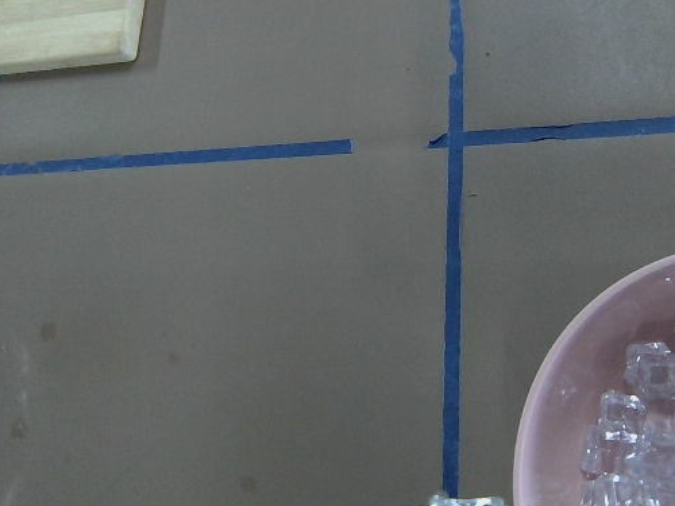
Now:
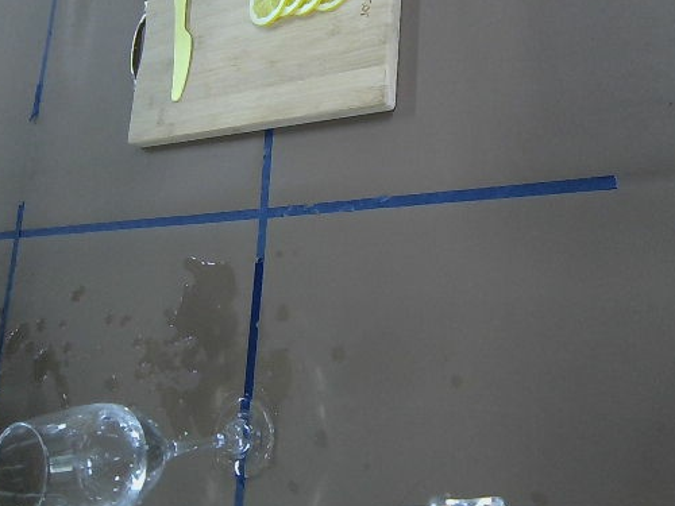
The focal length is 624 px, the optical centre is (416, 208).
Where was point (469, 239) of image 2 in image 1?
[201, 204]
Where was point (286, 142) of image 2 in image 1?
[13, 92]
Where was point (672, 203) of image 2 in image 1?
[402, 169]
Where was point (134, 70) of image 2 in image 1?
out of view
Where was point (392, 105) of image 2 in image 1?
[131, 56]
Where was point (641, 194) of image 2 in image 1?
[374, 160]
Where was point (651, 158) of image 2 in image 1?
[386, 123]
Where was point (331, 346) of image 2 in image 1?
[41, 322]
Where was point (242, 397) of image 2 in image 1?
out of view
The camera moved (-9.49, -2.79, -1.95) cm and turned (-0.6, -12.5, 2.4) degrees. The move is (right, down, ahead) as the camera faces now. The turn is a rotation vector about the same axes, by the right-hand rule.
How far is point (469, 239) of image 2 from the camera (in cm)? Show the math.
Match in image 1: (201, 204)
Lens distortion: small
Without the rotation = (201, 204) rotated by (0.6, 12.5, -2.4) degrees = (345, 204)
Disparity in x = 345 - 469 = -124 px
Pixels from centre = 345 - 416 = -71 px
Depth = (focal length * move right - pixels from centre * move ahead) / disparity = (624 * (-9.49) - (-71) * (-1.95)) / (-124) = (-5921.76 - 138.45) / (-124) = -6060.21 / (-124) = 48.9 cm
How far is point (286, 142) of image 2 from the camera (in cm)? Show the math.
Match in image 1: (13, 92)
Lens distortion: small
Without the rotation = (13, 92) rotated by (0.6, 12.5, -2.4) degrees = (180, 110)
Disparity in x = 180 - 286 = -106 px
Pixels from centre = 180 - 416 = -236 px
Depth = (focal length * move right - pixels from centre * move ahead) / disparity = (624 * (-9.49) - (-236) * (-1.95)) / (-106) = (-5921.76 - 460.2) / (-106) = -6381.96 / (-106) = 60.2 cm
